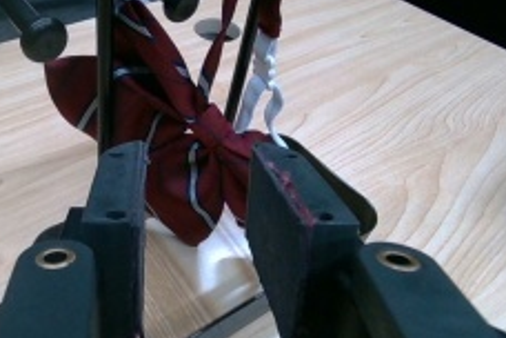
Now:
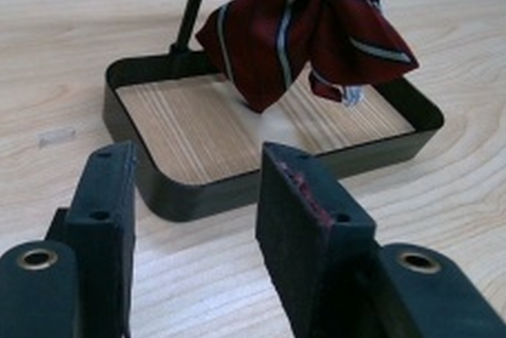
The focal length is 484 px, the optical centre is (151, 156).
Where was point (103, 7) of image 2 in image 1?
[31, 147]
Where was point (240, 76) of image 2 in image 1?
[166, 220]
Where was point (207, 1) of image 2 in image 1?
hidden
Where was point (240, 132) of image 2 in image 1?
[177, 274]
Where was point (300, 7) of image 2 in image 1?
[202, 165]
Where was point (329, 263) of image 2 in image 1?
on the gripper
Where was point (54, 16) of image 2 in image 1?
out of view
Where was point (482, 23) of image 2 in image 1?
[412, 65]
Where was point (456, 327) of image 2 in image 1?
on the gripper
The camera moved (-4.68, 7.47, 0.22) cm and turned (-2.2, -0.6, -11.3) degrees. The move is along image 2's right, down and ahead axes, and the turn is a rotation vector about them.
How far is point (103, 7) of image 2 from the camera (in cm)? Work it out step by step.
Match in image 1: (31, 147)
Lens distortion: small
With the camera's turn undone = (31, 147) rotated by (2.2, 0.6, 11.3) degrees = (42, 106)
Parallax in y = 106 - 7 = 99 px
Pixels from centre = 106 - 156 = -50 px
Depth = (focal length * move down - pixels from centre * move ahead) / parallax = (484 * 7.47 - (-50) * 0.22) / 99 = (3615.48 - (-11)) / 99 = 3626.48 / 99 = 36.6 cm
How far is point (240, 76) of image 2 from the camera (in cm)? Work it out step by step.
Match in image 1: (166, 220)
Lens distortion: small
With the camera's turn undone = (166, 220) rotated by (2.2, 0.6, 11.3) degrees = (160, 203)
Parallax in y = 203 - 76 = 127 px
Pixels from centre = 203 - 156 = 47 px
Depth = (focal length * move down - pixels from centre * move ahead) / parallax = (484 * 7.47 - 47 * 0.22) / 127 = (3615.48 - 10.34) / 127 = 3605.14 / 127 = 28.4 cm
